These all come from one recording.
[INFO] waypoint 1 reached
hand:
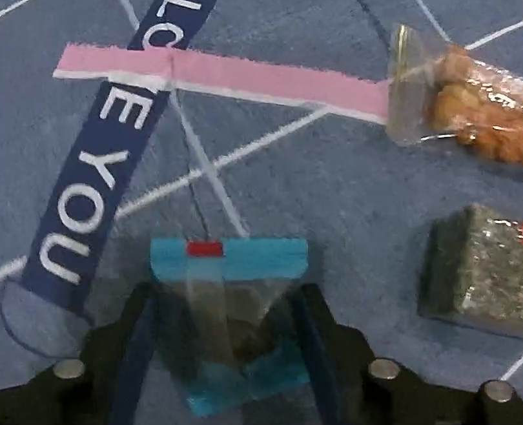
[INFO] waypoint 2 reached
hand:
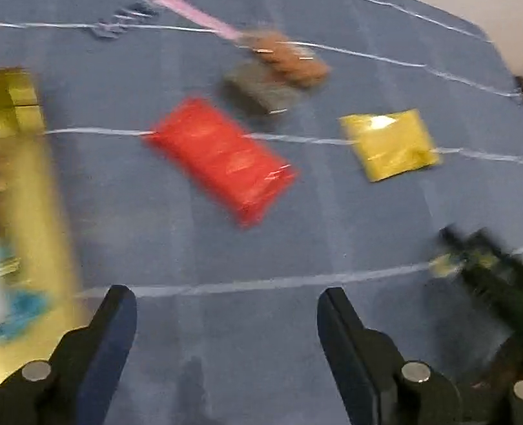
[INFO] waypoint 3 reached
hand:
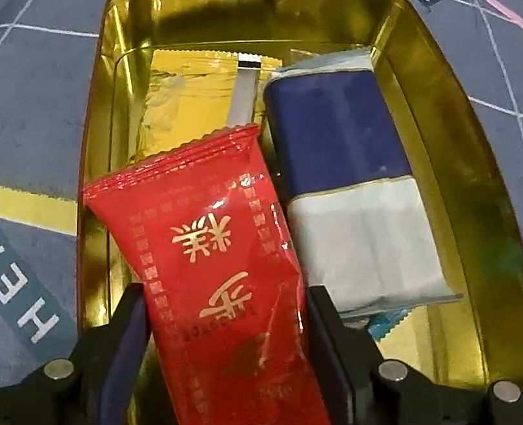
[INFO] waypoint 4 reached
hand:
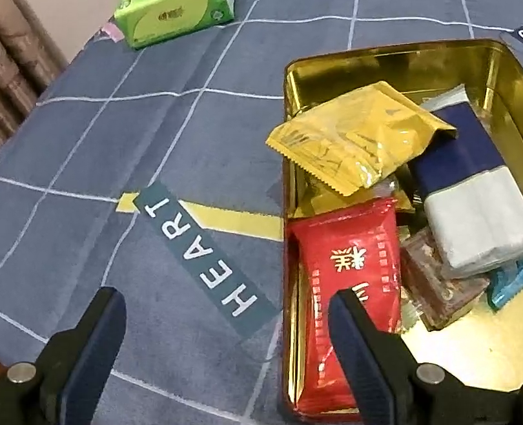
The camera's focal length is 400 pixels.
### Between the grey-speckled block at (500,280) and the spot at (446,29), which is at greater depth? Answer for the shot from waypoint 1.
The spot at (446,29).

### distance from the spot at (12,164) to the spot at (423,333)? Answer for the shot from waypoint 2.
358mm.

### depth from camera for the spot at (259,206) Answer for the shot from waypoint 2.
297mm.

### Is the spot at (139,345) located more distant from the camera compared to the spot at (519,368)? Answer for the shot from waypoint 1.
Nope.

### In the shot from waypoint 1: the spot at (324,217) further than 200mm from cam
Nope.

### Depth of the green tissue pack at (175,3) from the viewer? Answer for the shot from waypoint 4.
395mm.

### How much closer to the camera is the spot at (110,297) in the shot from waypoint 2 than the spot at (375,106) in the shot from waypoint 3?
66mm.

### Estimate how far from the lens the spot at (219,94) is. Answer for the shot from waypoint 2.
335mm.

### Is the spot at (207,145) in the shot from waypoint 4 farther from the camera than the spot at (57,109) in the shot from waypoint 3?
Yep.

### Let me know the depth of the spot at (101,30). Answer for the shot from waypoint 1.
143mm.

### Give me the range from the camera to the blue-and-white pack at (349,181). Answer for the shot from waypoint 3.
154mm.

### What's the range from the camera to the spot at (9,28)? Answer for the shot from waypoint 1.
141mm.

